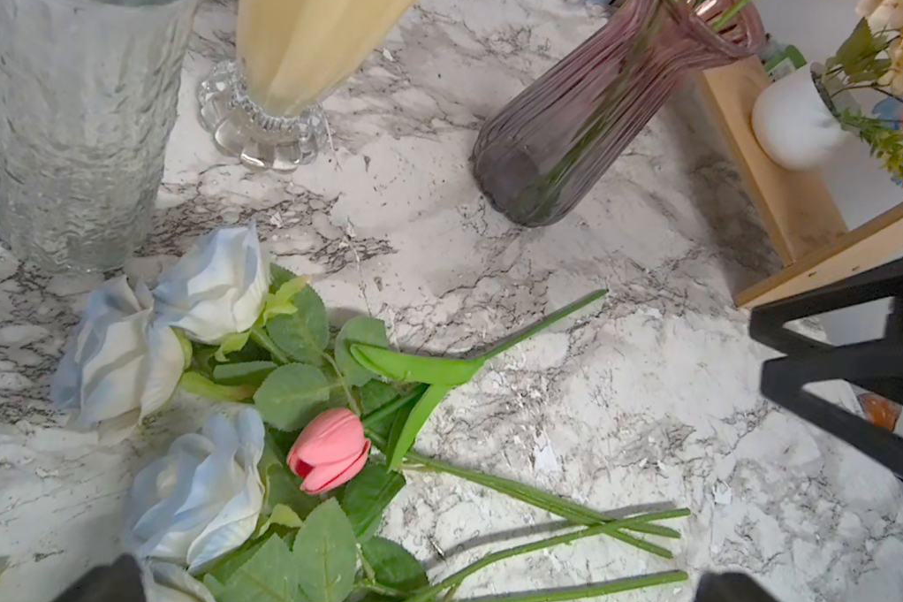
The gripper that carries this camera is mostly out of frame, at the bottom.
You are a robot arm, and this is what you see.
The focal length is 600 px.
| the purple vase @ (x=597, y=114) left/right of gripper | right |
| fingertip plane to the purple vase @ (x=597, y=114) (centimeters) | 34.9 |
